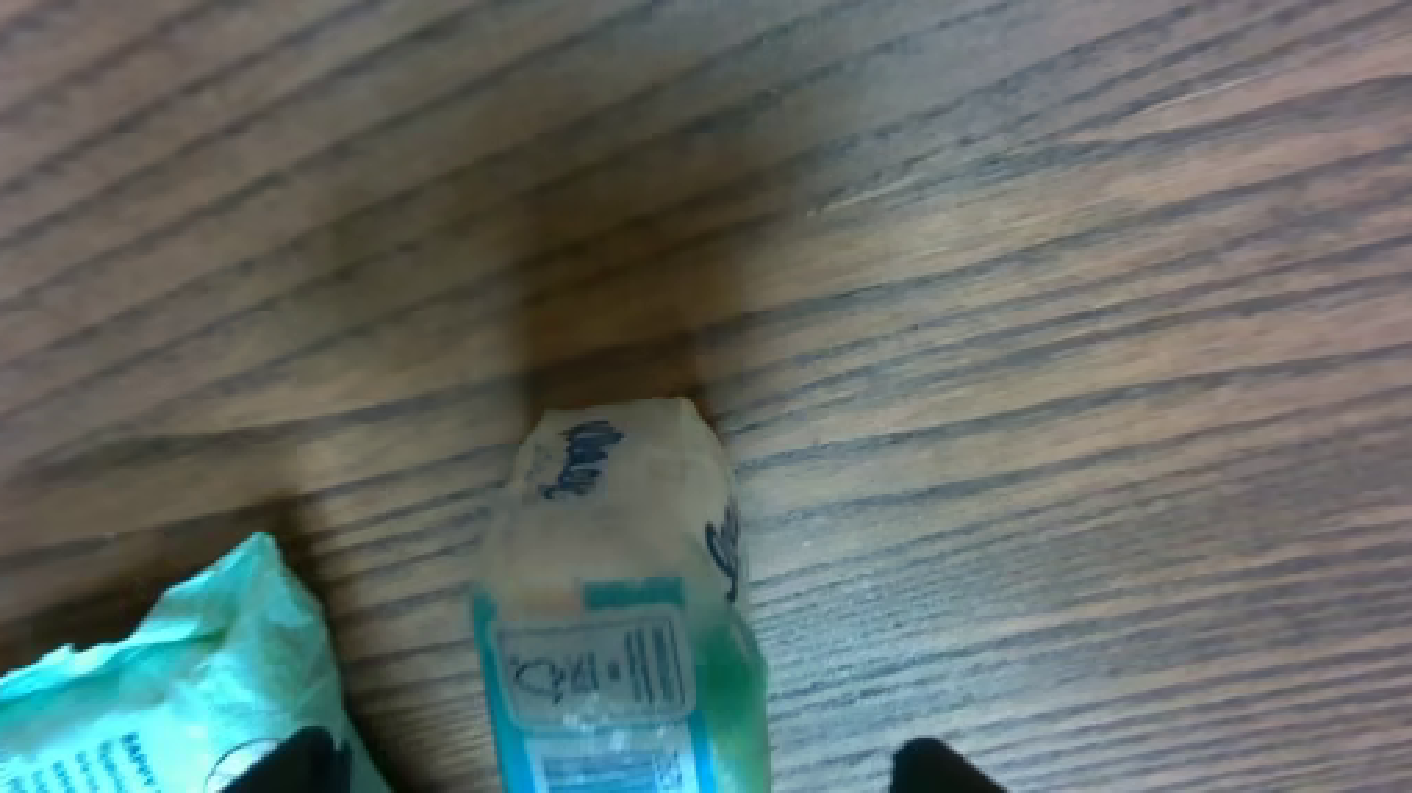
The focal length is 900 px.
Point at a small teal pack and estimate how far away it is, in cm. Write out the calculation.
Position in the image: (617, 650)
Edges: (493, 707), (764, 668)
Span in pixels = √((764 − 493)² + (707 − 668)²) = 274 px
Real span ≈ 2.7 cm
Distance from the camera = focal length × real span / span in pixels = 900 × 2.7 / 274 = 8.9 cm
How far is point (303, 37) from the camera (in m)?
0.113
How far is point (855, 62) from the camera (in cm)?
11.4
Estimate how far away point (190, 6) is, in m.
0.112
